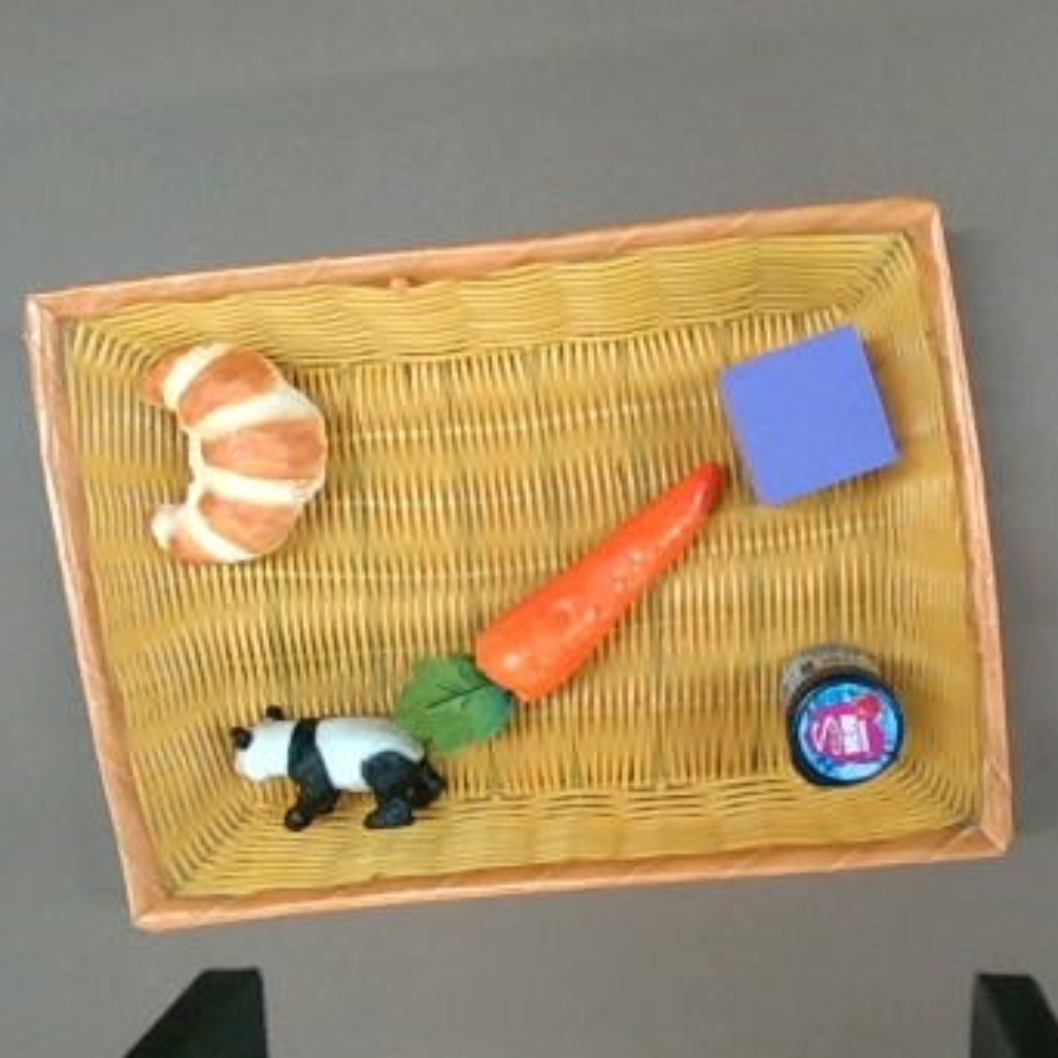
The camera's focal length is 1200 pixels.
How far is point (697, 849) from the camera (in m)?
0.538
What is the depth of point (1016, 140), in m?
0.555
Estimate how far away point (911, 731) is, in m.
0.570
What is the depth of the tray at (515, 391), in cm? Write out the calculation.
Actual span ≈ 39.8 cm
Edge pixels: (72, 621), (986, 520)
Span in pixels = √((986 − 72)² + (621 − 520)²) = 920 px
Depth = focal length × actual span / span in pixels = 1200 × 39.8 / 920 = 51.9 cm
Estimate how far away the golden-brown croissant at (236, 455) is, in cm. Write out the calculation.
Actual span ≈ 9.3 cm
Edge pixels: (227, 349), (246, 558)
Span in pixels = √((246 − 227)² + (558 − 349)²) = 210 px
Depth = focal length × actual span / span in pixels = 1200 × 9.3 / 210 = 53.1 cm
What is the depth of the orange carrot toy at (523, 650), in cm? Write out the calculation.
Actual span ≈ 16.0 cm
Edge pixels: (409, 731), (703, 525)
Span in pixels = √((703 − 409)² + (731 − 525)²) = 359 px
Depth = focal length × actual span / span in pixels = 1200 × 16.0 / 359 = 53.5 cm
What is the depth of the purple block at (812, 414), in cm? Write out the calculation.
Actual span ≈ 6.2 cm
Edge pixels: (736, 441), (876, 392)
Span in pixels = √((876 − 736)² + (441 − 392)²) = 148 px
Depth = focal length × actual span / span in pixels = 1200 × 6.2 / 148 = 50.3 cm
